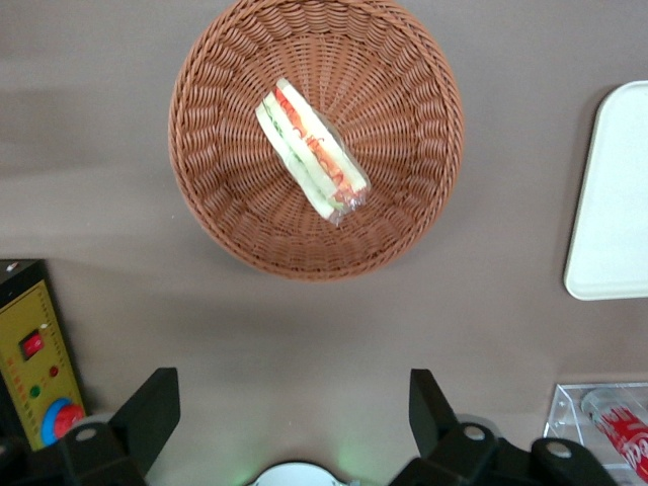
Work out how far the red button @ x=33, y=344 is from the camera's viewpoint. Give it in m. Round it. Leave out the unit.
0.47
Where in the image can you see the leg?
can't see any leg
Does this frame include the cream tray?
yep
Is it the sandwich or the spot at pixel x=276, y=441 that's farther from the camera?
spot at pixel x=276, y=441
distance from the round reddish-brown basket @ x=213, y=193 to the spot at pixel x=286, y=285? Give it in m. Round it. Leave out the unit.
0.15
